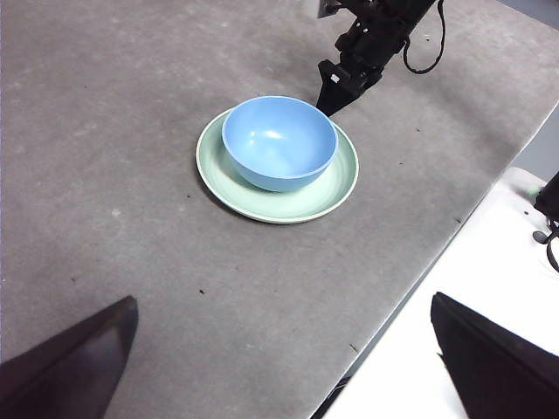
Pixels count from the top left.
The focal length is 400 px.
Along where the gripper points, the separation between its tips and the blue bowl located at <278, 142> is 415 millimeters.
The left/right gap between the gripper fingers and the green plate located at <336, 179> measures 63 millimeters right.
The lateral move that lines the hand up with the blue bowl located at <278, 142> is 12 millimeters left.
Looking down the gripper's axis, the fingertips are behind the green plate located at <336, 179> by 377 millimeters.
